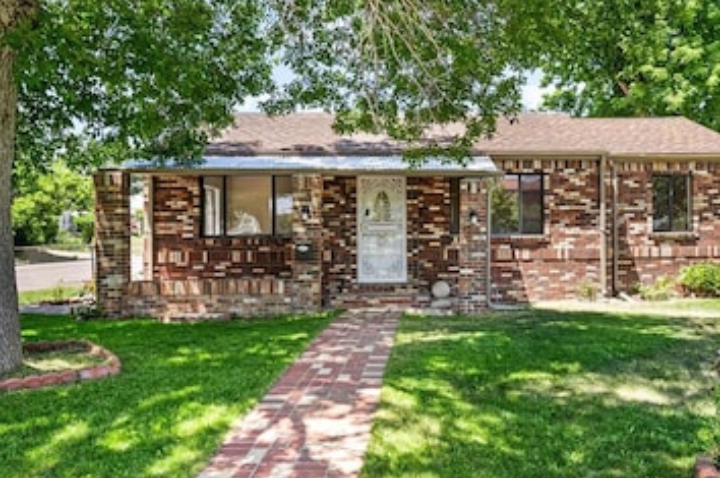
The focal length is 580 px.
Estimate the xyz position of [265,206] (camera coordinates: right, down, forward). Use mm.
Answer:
(-1992, -727, 13432)

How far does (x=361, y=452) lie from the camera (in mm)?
4658

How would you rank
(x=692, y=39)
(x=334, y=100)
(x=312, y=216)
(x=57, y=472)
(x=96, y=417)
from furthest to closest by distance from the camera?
1. (x=692, y=39)
2. (x=312, y=216)
3. (x=334, y=100)
4. (x=96, y=417)
5. (x=57, y=472)

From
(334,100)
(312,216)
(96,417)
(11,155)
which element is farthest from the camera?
(312,216)

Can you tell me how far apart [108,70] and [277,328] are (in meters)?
4.62

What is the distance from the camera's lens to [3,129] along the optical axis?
7.25m

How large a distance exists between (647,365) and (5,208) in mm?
7773

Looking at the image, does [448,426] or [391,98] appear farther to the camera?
[391,98]

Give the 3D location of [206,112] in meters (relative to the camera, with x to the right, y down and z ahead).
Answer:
(-2.41, -2.05, 9.99)

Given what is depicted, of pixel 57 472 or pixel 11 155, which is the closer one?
pixel 57 472

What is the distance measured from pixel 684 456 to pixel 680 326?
5962 millimetres

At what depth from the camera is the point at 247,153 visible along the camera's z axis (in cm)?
1282

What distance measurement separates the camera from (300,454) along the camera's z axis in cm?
472

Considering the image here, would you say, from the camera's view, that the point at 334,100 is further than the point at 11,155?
Yes

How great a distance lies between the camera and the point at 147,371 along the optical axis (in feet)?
24.2

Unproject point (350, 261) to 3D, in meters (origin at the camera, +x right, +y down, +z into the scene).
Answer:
(-0.12, 0.48, 12.98)

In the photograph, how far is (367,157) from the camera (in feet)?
41.1

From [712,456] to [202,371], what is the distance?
5.69 metres

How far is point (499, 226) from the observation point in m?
13.4

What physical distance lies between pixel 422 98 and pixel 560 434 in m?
5.05

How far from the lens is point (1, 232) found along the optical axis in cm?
733

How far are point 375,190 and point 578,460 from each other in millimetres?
9180

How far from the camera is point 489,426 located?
5.01 meters
